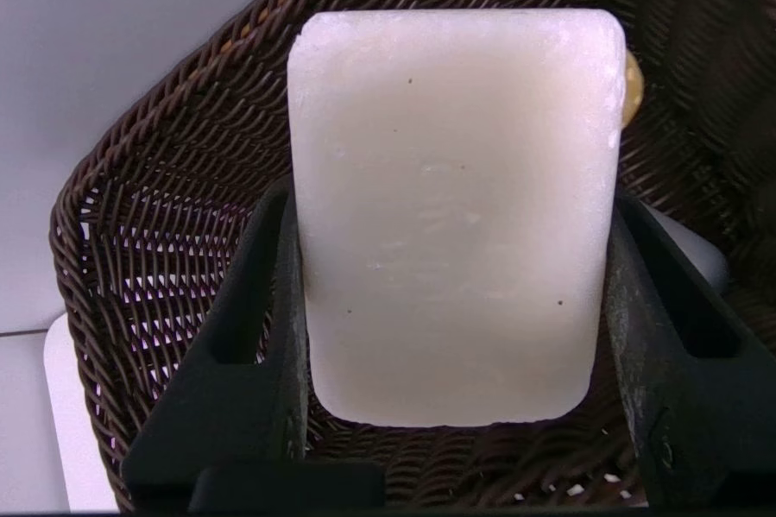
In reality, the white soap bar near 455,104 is 6 cm wide.
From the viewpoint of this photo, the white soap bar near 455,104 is 10 cm away.
